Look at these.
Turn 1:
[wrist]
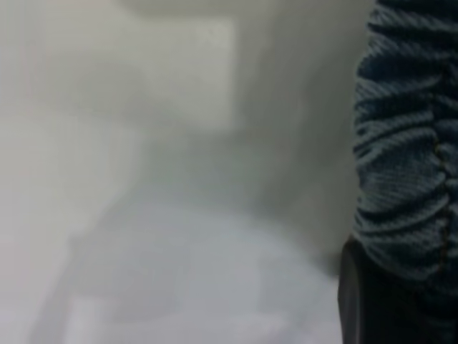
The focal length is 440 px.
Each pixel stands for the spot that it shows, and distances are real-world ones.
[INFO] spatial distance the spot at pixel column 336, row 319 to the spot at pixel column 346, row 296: 6 centimetres.
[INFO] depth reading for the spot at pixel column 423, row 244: 10 centimetres.
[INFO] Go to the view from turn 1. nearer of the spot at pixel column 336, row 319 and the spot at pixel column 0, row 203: The spot at pixel column 0, row 203.
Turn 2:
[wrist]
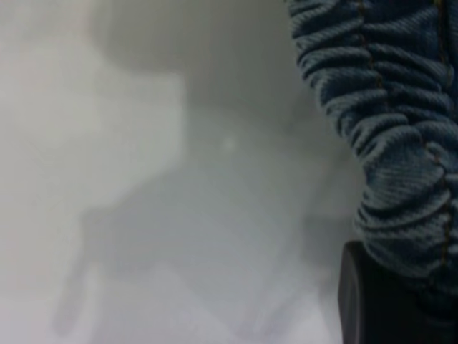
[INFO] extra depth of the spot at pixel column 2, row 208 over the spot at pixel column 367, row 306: 10 centimetres.
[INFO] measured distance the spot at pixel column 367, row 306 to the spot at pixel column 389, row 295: 1 centimetre.
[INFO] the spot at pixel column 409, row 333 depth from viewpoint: 8 centimetres.
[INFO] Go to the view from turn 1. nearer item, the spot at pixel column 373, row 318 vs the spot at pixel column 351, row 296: The spot at pixel column 373, row 318.
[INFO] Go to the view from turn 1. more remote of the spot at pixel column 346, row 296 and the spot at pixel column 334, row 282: The spot at pixel column 334, row 282.
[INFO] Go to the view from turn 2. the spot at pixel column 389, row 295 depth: 10 centimetres.
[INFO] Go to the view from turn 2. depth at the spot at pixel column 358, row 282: 10 centimetres.
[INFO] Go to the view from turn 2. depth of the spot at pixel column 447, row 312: 10 centimetres.
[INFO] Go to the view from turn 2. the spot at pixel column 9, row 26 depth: 17 centimetres.
